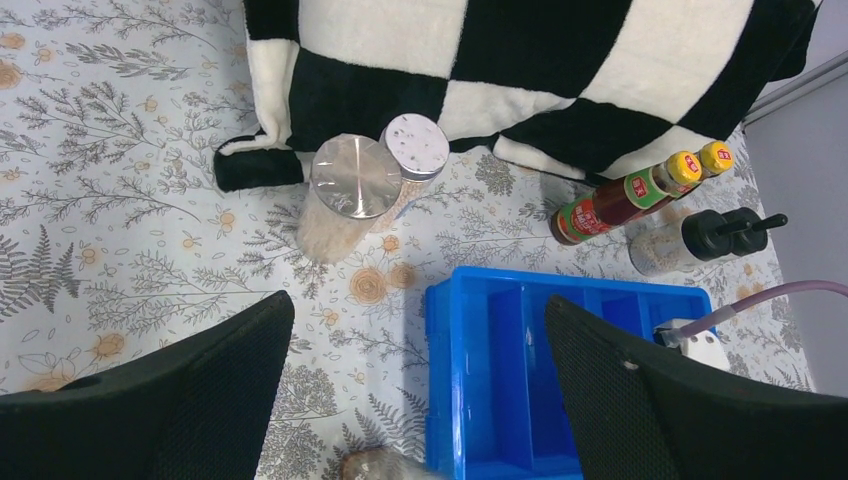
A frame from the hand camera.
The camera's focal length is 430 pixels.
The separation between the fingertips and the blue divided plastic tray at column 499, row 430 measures 366 mm.
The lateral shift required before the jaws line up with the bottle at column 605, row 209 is 207 mm to the right.
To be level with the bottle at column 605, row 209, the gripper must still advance 265 mm.
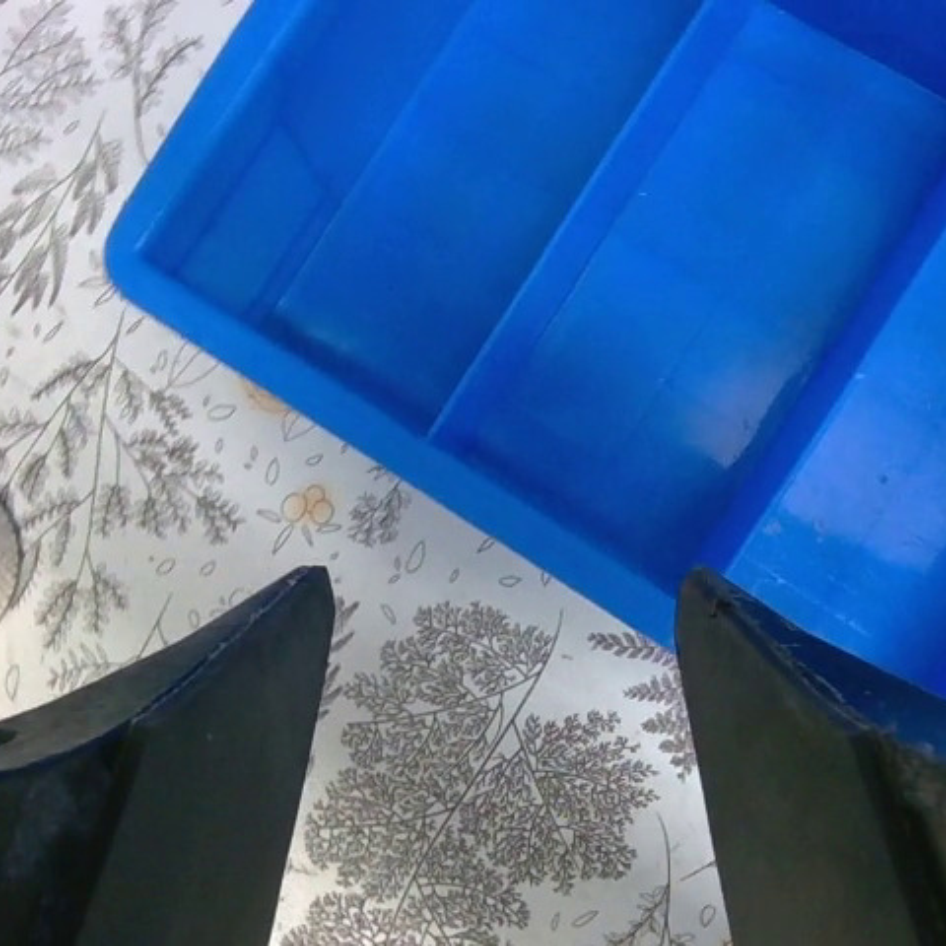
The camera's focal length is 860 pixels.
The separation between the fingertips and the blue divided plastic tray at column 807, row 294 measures 176 mm.
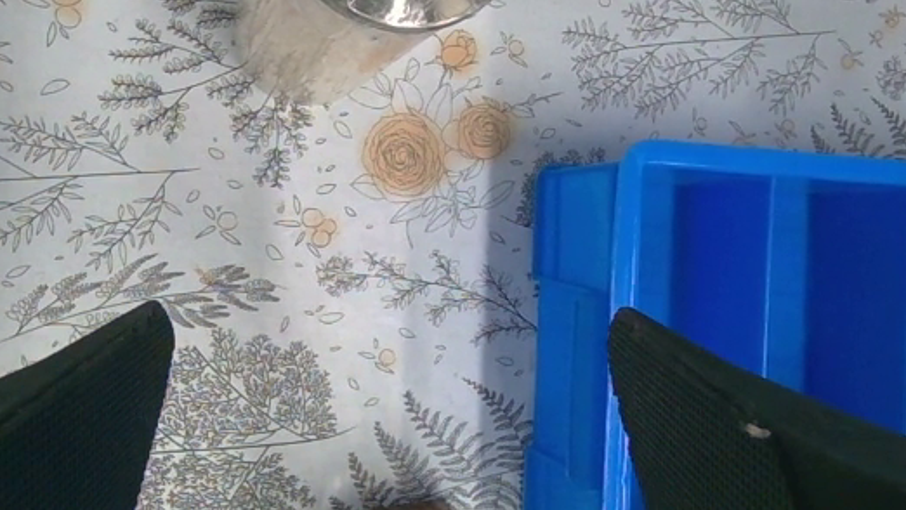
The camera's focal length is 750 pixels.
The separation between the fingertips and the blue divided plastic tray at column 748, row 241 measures 244 mm.
